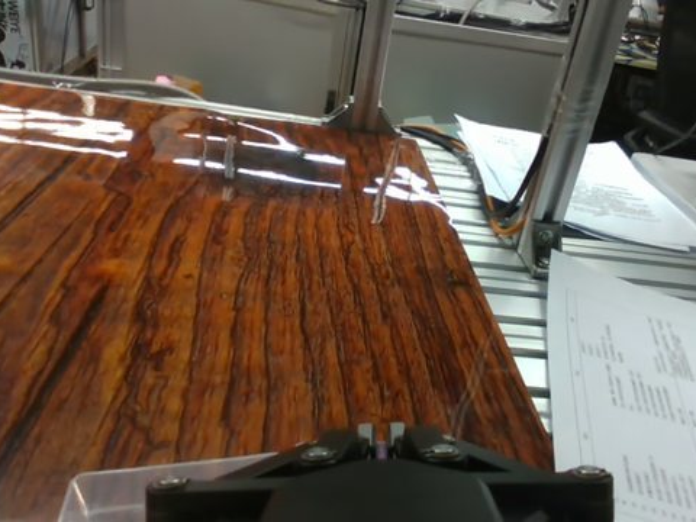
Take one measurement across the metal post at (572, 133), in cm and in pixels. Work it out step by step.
Actual size ~ 3.1 cm
Opposite edges: (551, 128), (588, 138)
Size in pixels = sqrt((588 - 551)**2 + (138 - 128)**2) = 38 px
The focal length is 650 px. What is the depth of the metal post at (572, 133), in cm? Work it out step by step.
Distance from the camera = focal length * actual size / size in pixels = 650 * 3.1 / 38 = 53.0 cm
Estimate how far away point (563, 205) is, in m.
0.554
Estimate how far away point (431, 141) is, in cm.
80.9
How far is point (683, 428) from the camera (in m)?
0.401
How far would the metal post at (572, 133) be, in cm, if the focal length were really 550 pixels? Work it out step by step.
Distance from the camera = focal length * actual size / size in pixels = 550 * 3.1 / 38 = 44.9 cm
